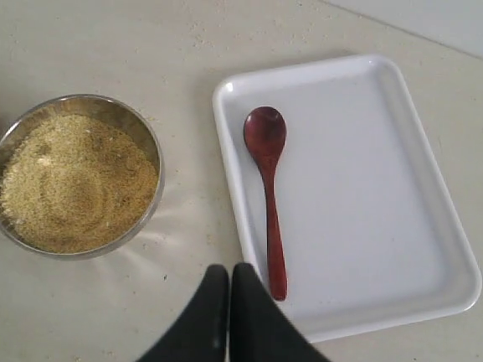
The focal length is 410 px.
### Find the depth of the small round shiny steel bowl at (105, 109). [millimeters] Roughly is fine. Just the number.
352

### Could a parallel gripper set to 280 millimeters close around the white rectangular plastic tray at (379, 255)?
Yes.

